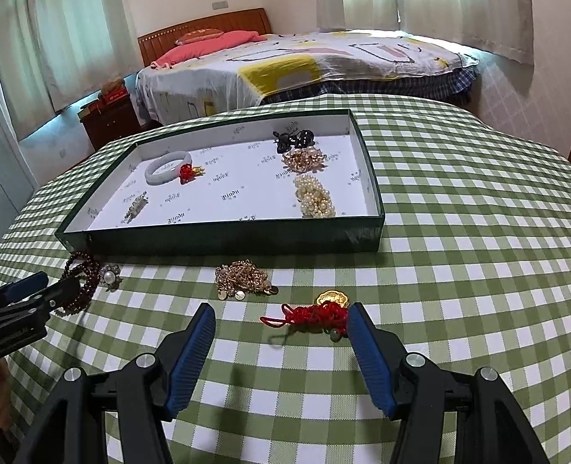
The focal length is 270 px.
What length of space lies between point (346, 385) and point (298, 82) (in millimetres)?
665

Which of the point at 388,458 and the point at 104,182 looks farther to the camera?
the point at 104,182

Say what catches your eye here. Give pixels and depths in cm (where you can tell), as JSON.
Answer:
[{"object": "red knotted charm", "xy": [312, 314], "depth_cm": 14.8}, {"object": "gold chain", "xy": [241, 280]}, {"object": "green tray", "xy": [213, 240], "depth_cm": 19.3}, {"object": "white bangle", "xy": [168, 167]}]

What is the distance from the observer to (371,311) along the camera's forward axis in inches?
6.10

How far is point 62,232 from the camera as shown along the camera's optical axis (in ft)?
0.688

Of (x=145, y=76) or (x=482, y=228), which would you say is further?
(x=145, y=76)

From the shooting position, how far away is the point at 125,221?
0.262 meters

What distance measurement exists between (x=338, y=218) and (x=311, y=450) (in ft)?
0.448

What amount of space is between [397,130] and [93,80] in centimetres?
250.6

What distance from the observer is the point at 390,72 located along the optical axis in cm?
74.4

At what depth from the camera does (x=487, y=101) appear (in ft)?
3.639

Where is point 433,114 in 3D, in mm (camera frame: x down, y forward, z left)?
(-233, 425, -289)

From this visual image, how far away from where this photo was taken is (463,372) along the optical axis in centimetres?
11.3

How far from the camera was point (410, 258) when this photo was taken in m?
0.179

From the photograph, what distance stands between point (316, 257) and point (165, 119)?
5.036 feet

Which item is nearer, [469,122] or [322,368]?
[322,368]

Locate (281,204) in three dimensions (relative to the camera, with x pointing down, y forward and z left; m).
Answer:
(-0.025, 0.239, 0.003)

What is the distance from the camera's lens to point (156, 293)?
18.7cm
